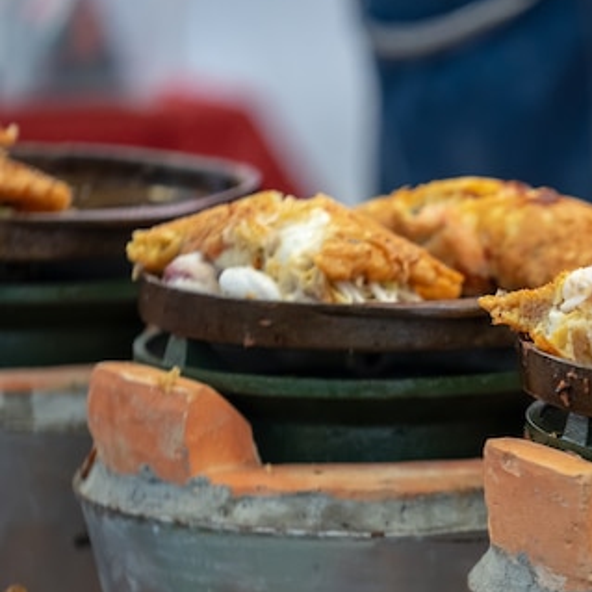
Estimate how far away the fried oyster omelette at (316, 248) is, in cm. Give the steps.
Opposite edges: (127, 259), (463, 276)
Real size: about 17.0 cm
Size in pixels = sqrt((463 - 127)^2 + (276 - 259)^2) = 336 px
Focal length: about 3460 px
Distance from the camera = focal length * real size / size in pixels = 3460 * 17.0 / 336 = 175.1 cm
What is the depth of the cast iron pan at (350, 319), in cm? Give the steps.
Opposite edges: (139, 307), (513, 334)
Real size: about 18.5 cm
Size in pixels = sqrt((513 - 139)^2 + (334 - 307)^2) = 375 px
Distance from the camera = focal length * real size / size in pixels = 3460 * 18.5 / 375 = 170.7 cm
